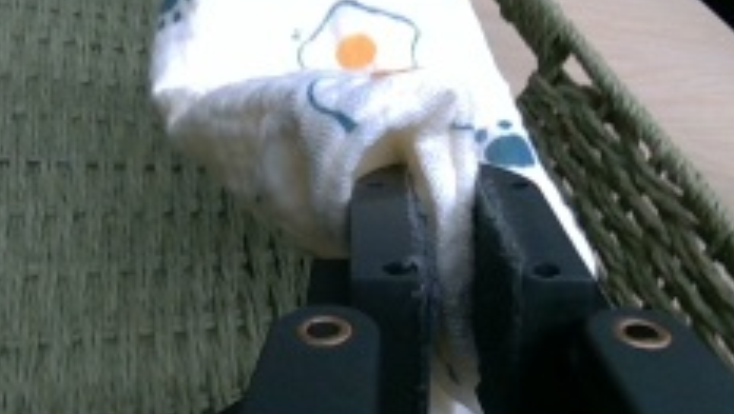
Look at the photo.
**Question:** For this image, determine the depth of the spot at [105, 270]. Use cm. Tell me briefly.
**Answer:** The depth is 23.7 centimetres.

**Question:** Tell me the distance between the camera and the spot at [574, 105]. Use cm. Tell me briefly.
**Answer:** Roughly 22.4 centimetres.

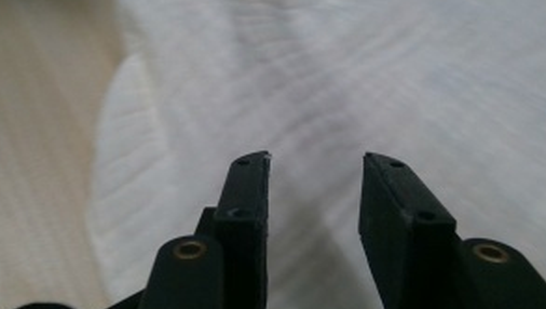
**Question:** For this image, determine the depth of the spot at [541, 218]. Use cm. Tell me briefly.
**Answer:** The depth is 13.6 centimetres.

**Question:** Tell me the distance between the camera and the spot at [56, 190]. Use cm. Tell me briefly.
**Answer:** Roughly 14.5 centimetres.

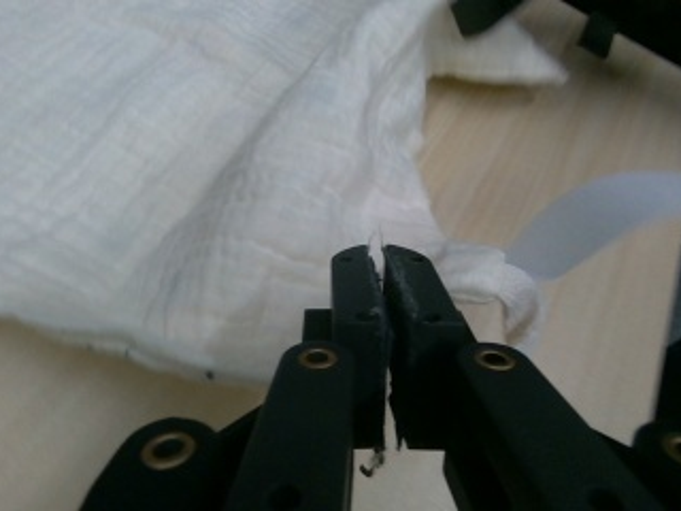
**Question:** For this image, determine the depth of the spot at [86, 26]. Use cm. Tell me briefly.
**Answer:** The depth is 21.7 centimetres.

**Question:** Tell me the distance between the camera and the spot at [660, 79]. Use cm. Tell me briefly.
**Answer:** Roughly 30.2 centimetres.

